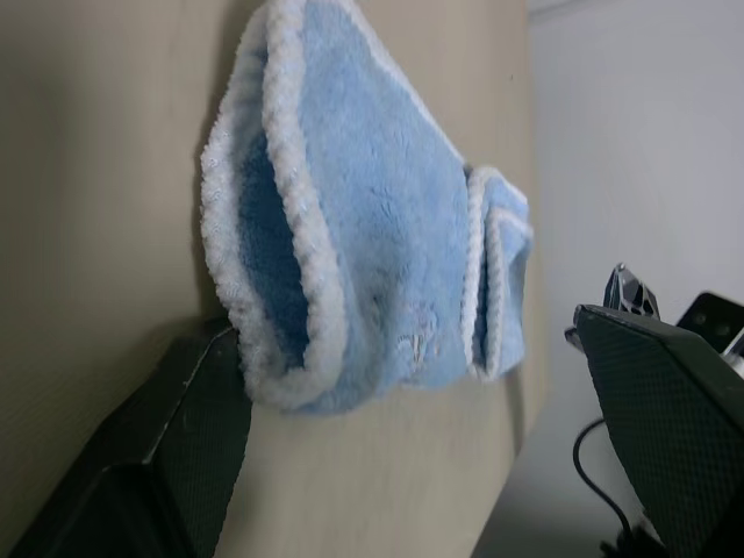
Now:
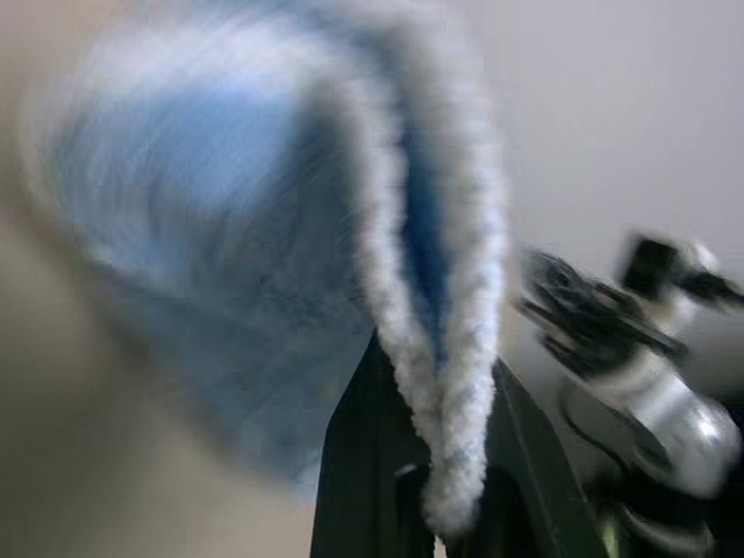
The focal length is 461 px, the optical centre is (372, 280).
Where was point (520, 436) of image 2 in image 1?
on the gripper
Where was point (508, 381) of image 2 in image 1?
on the gripper
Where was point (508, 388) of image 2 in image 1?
on the gripper
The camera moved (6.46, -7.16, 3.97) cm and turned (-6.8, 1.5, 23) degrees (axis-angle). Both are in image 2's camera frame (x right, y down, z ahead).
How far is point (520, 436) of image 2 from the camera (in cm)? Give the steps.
Same point in image 1: it moves with the camera, so can't triangulate
Depth ~ 6.1 cm
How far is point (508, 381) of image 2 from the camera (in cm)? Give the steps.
Same point in image 1: it moves with the camera, so can't triangulate
Depth ~ 6.7 cm
